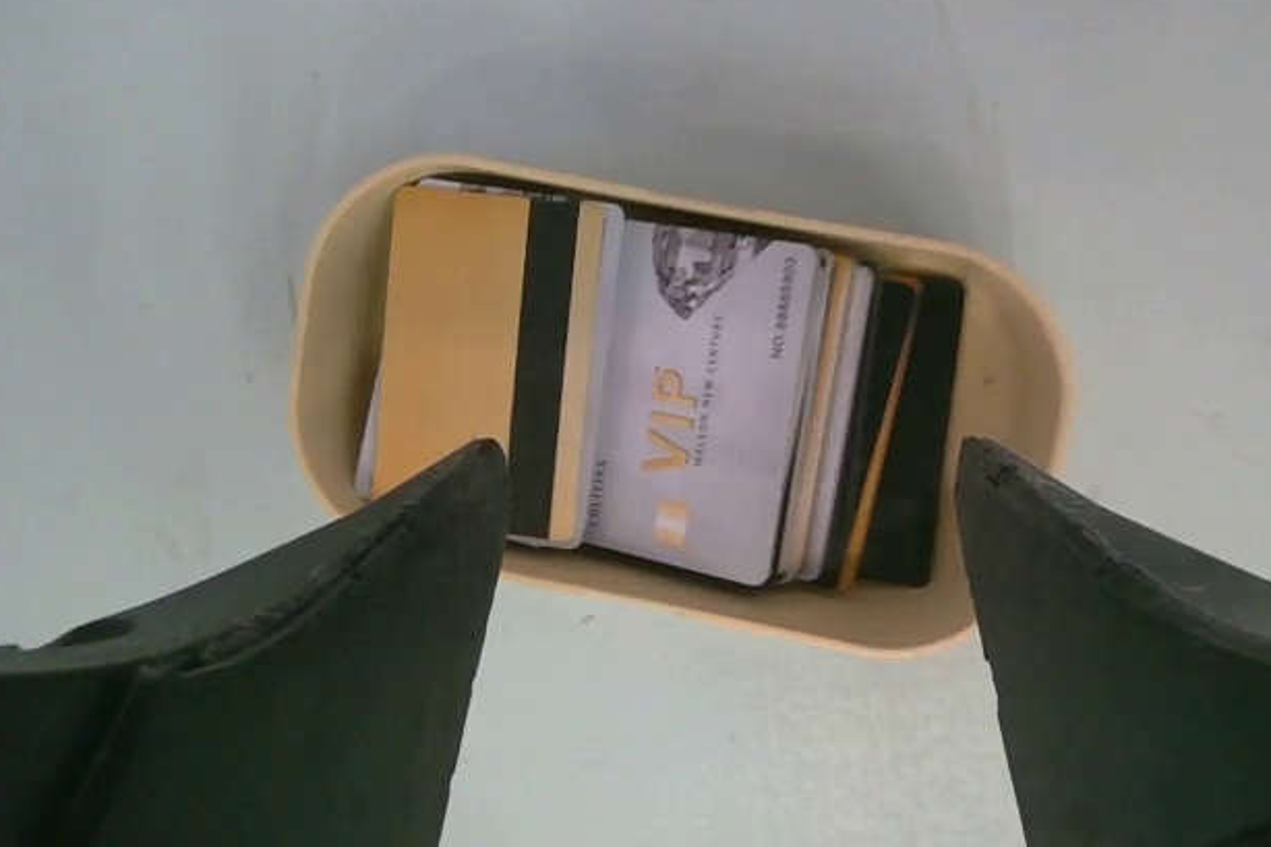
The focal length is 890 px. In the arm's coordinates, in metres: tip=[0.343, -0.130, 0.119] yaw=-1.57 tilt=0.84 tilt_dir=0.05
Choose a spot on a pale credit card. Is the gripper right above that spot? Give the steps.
Pale credit card: at (700, 392)
Spot straight below the gripper: (749, 411)
Error right in the picture ≈ -0.013 m
Error up in the picture ≈ 0.004 m
Picture right, in the arm's axes = (cos(yaw), sin(yaw)) = (cos(-1.57), sin(-1.57)) = (0.001, -1.000)
Picture up, in the arm's axes = (-sin(yaw), cos(yaw)) = (1.000, 0.001)
Move = error right * picture right + error up * picture up = -0.013 * (0.001, -1.000) + 0.004 * (1.000, 0.001) = (0.004, 0.013) m
Goal = tip + move = (0.343, -0.130) + (0.004, 0.013) = (0.347, -0.117) m
Length of the move = sqrt(0.004^2 + 0.013^2) = 0.014 m
Lined up (within 0.02 m)? 0.014 < 0.02, so yes
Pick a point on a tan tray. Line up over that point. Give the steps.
Tan tray: at (884, 620)
Spot straight below the gripper: (749, 411)
Error right in the picture ≈ 0.034 m
Error up in the picture ≈ -0.055 m
Picture right, in the arm's axes = (cos(yaw), sin(yaw)) = (cos(-1.57), sin(-1.57)) = (0.001, -1.000)
Picture up, in the arm's axes = (-sin(yaw), cos(yaw)) = (1.000, 0.001)
Move = error right * picture right + error up * picture up = 0.034 * (0.001, -1.000) + (-0.055) * (1.000, 0.001) = (-0.055, -0.034) m
Goal = tip + move = (0.343, -0.130) + (-0.055, -0.034) = (0.288, -0.164) m
Length of the move = sqrt((-0.055)^2 + (-0.034)^2) = 0.065 m
Lined up to begin with (within 0.02 m)? 0.065 >= 0.02, so no
